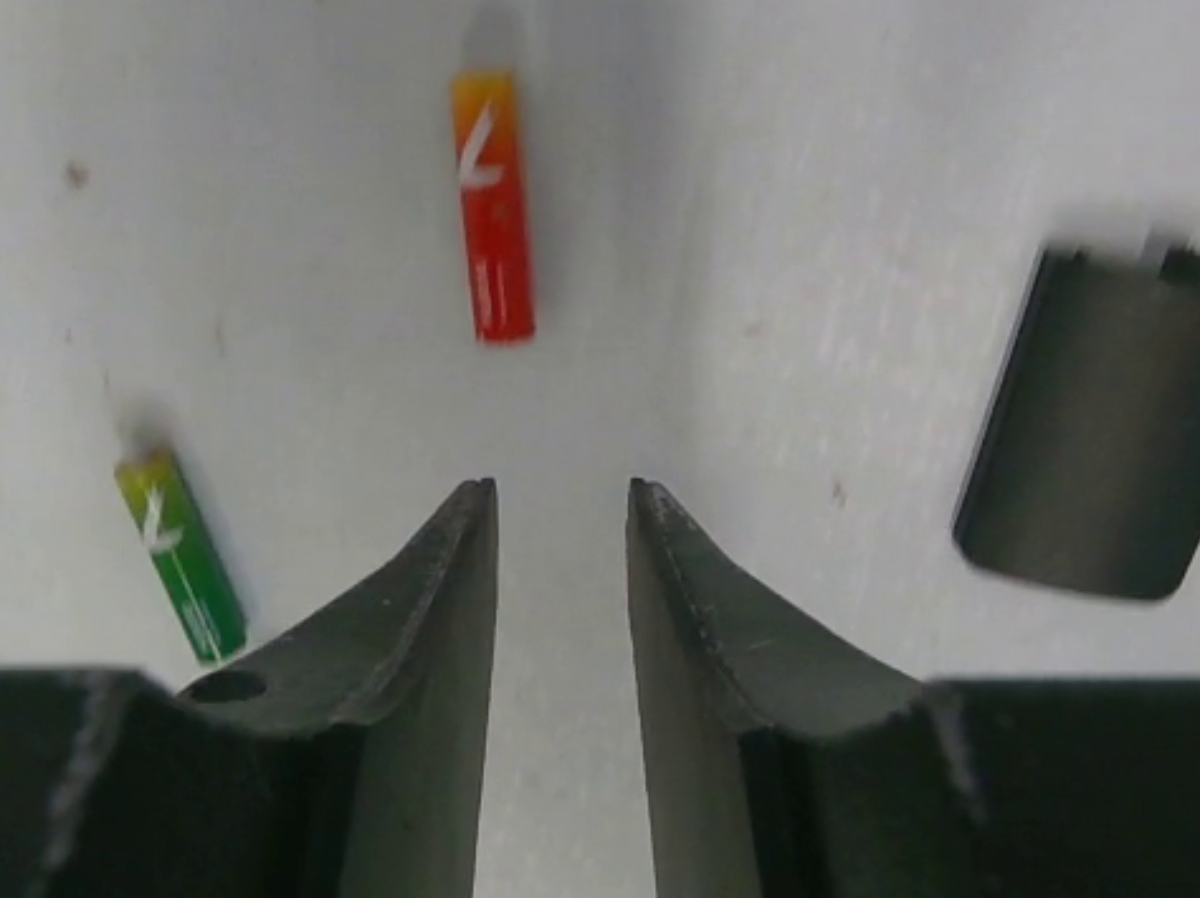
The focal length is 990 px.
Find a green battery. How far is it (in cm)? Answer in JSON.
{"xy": [155, 489], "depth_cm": 18.1}
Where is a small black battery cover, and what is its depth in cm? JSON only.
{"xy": [1140, 368], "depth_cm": 15.4}
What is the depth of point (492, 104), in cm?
15.0
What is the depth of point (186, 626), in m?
0.19
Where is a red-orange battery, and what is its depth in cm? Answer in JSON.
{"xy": [482, 94], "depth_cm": 15.0}
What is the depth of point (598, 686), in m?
0.19
